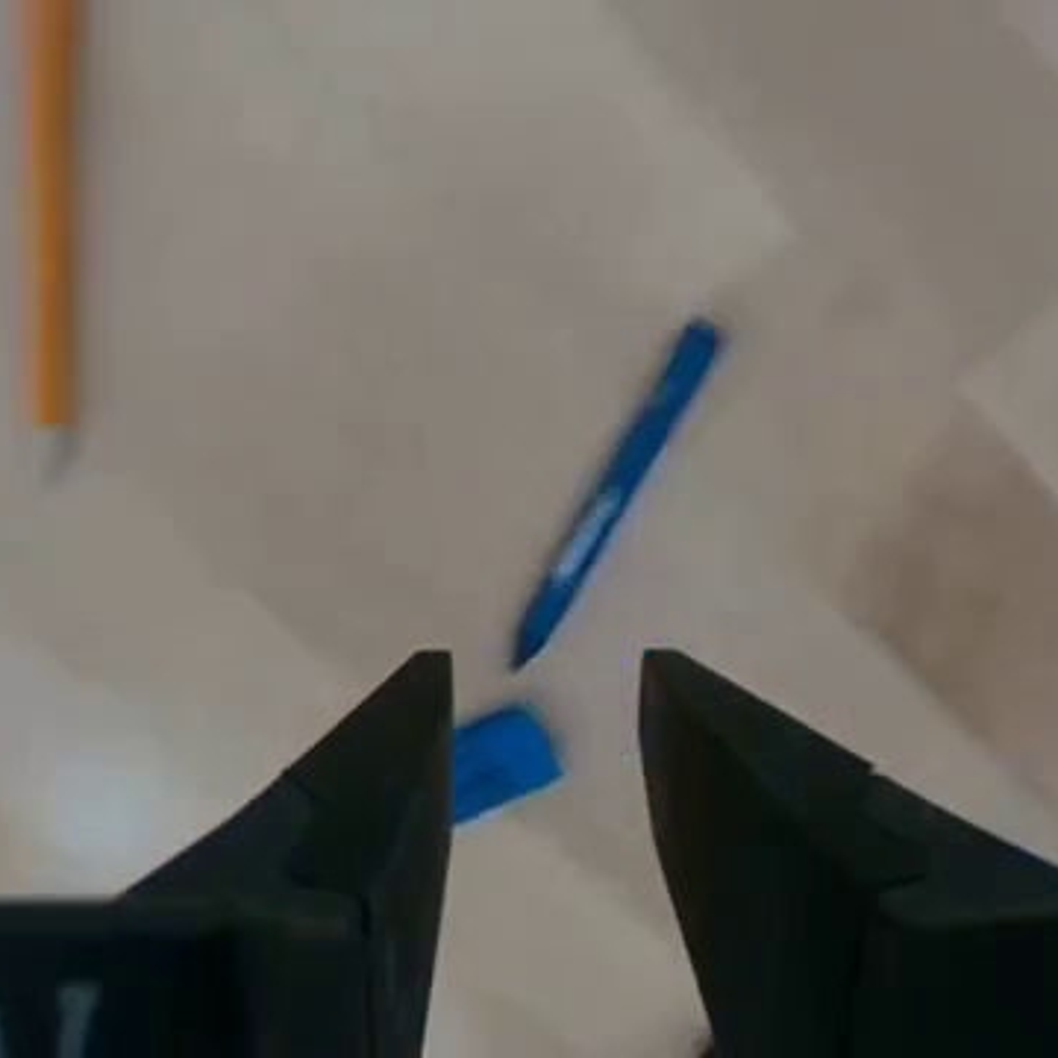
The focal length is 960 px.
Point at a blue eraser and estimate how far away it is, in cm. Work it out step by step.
Position in the image: (509, 768)
Endpoints: (476, 718), (510, 799)
Size in pixels = √((510 - 476)² + (799 - 718)²) = 88 px
Real size ≈ 2.2 cm
Depth = focal length × real size / size in pixels = 960 × 2.2 / 88 = 24.0 cm
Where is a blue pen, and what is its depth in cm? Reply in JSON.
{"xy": [697, 348], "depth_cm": 19.1}
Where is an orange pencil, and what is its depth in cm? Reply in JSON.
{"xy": [51, 351], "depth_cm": 20.3}
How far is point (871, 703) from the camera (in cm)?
22.0
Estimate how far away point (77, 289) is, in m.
0.20
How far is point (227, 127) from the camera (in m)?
0.19
